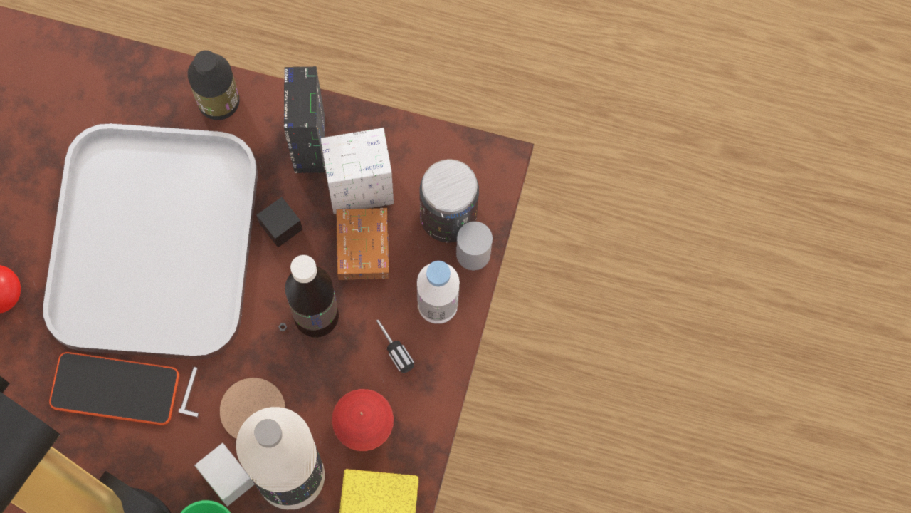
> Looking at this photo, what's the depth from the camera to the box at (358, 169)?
2.06 metres
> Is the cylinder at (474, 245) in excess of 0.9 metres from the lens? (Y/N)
Y
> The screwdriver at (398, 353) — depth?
2.10 metres
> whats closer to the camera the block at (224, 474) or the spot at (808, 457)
the block at (224, 474)
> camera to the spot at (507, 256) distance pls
3.02 metres
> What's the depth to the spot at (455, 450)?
2.91 metres
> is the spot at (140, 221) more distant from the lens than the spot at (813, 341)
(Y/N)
N
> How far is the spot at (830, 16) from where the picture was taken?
3.17 metres
